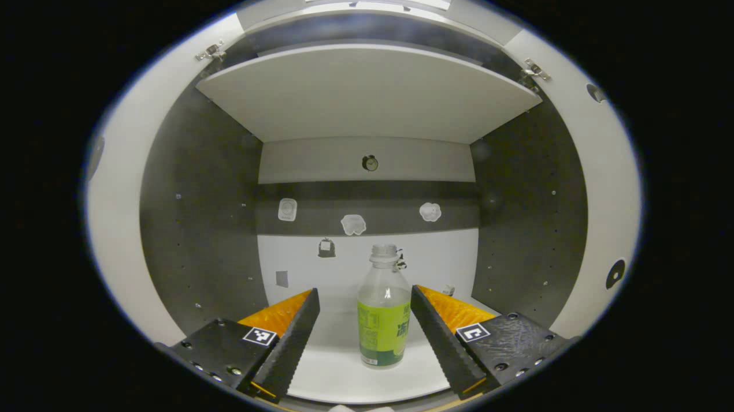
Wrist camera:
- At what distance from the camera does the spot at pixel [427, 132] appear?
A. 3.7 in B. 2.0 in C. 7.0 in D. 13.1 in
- D
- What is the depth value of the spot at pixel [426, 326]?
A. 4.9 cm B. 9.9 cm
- B
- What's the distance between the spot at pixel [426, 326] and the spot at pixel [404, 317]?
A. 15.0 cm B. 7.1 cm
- B
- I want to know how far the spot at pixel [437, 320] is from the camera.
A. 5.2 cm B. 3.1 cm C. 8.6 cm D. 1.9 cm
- C
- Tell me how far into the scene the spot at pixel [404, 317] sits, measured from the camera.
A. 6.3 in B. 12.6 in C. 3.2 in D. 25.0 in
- A
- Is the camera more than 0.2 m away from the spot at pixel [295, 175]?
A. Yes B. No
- A
